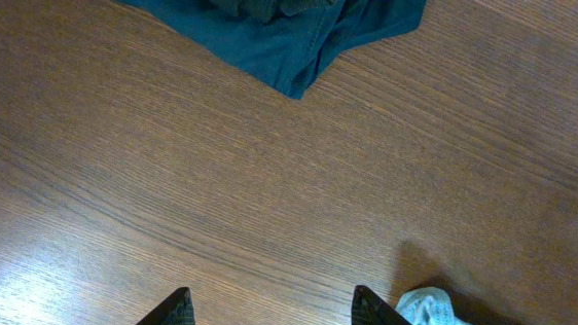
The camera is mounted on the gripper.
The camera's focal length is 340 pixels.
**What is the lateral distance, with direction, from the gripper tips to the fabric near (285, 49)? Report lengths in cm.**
right: 0.6 cm

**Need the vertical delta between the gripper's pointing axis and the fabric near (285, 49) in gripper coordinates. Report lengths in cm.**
up: 5.6 cm

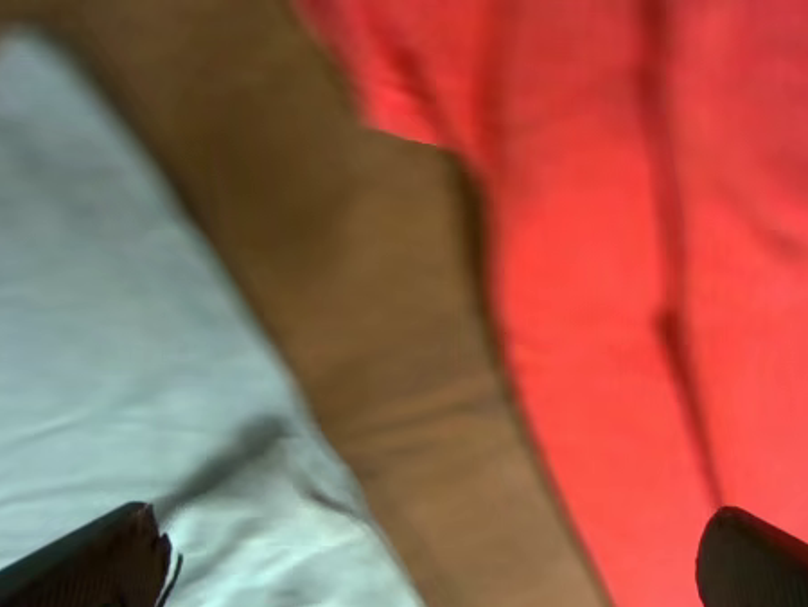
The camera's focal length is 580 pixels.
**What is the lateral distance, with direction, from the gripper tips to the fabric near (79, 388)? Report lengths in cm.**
left: 12.6 cm

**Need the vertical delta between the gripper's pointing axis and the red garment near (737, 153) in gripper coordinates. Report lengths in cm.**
up: 4.4 cm

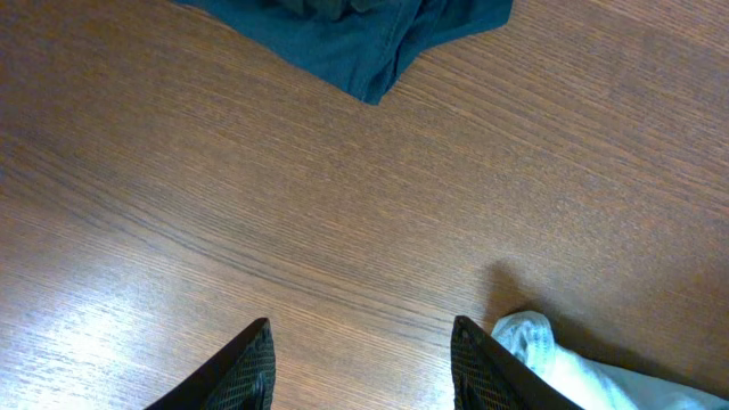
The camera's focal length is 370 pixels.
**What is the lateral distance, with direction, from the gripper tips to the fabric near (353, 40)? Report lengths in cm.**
left: 0.7 cm

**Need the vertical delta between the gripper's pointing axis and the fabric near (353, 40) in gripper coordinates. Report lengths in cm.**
up: 6.4 cm

